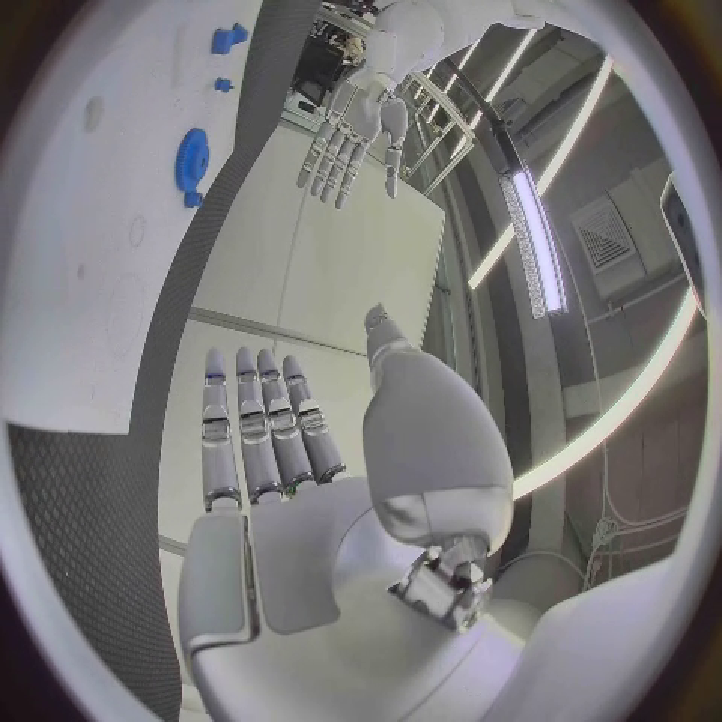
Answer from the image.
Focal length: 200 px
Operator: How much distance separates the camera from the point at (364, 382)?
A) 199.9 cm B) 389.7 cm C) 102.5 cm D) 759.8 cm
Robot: C
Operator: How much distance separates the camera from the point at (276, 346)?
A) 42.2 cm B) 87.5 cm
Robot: B
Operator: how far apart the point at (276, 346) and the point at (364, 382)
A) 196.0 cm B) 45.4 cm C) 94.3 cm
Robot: B
